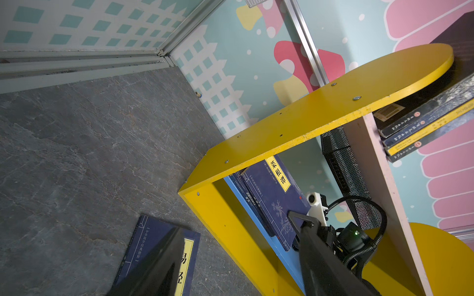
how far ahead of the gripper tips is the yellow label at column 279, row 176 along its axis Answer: About 268mm.
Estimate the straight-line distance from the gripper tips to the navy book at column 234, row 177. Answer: About 248mm.
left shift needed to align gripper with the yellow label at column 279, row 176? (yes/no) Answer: No.
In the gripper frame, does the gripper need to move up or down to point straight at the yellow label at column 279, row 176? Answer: Down.
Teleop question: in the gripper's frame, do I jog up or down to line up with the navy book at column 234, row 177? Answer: Down.
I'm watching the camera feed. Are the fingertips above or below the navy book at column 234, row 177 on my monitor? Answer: Below.
